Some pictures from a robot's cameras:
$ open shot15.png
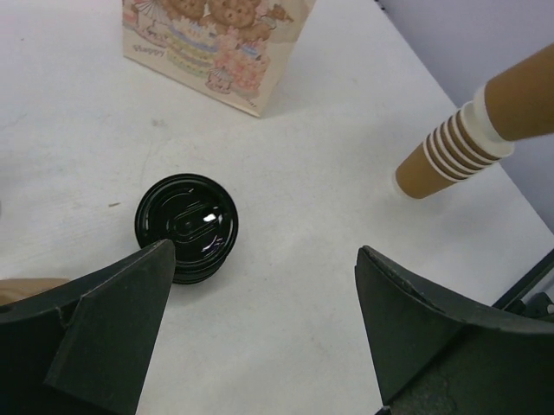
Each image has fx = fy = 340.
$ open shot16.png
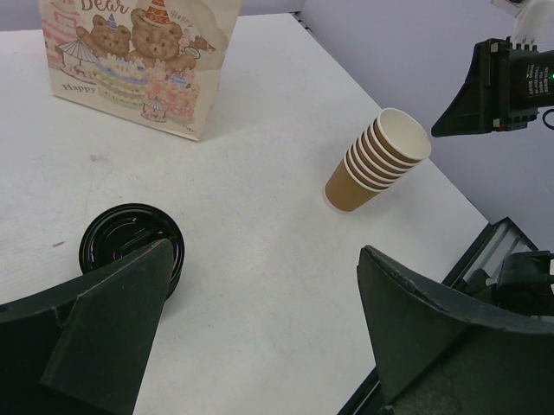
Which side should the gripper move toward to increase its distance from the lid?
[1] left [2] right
[2] right
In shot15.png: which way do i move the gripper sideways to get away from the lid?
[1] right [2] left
[1] right
